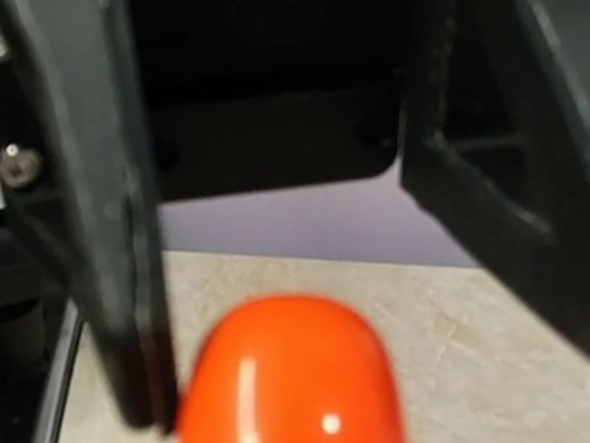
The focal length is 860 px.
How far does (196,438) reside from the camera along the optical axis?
0.274 ft

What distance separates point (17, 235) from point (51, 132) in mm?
53

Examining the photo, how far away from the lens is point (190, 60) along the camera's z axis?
0.456 feet

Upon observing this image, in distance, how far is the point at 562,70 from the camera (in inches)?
3.58

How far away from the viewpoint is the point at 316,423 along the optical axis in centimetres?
8.2

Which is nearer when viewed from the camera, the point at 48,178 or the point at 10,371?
the point at 48,178

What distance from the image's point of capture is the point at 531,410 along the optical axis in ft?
2.085

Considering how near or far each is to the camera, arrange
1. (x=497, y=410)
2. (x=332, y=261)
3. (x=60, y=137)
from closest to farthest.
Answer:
(x=60, y=137) → (x=497, y=410) → (x=332, y=261)

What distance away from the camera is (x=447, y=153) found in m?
0.133

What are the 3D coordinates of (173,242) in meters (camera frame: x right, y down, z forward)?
(-0.116, 0.020, 0.819)

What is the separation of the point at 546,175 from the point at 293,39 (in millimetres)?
58

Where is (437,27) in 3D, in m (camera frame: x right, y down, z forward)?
(0.022, -0.029, 0.127)

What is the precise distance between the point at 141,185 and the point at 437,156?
0.225ft

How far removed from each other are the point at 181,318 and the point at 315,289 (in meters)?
0.123

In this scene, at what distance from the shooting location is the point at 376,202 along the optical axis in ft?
2.668

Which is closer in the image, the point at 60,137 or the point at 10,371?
the point at 60,137

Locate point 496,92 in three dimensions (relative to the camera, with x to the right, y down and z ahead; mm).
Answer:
(31, -20, 131)

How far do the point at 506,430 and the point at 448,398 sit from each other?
5.0 centimetres

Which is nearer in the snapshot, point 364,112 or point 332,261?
point 364,112

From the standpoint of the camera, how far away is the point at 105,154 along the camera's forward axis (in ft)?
0.260

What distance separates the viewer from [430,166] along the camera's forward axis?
0.139m

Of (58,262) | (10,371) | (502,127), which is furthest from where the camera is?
(10,371)

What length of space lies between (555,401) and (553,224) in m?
0.593
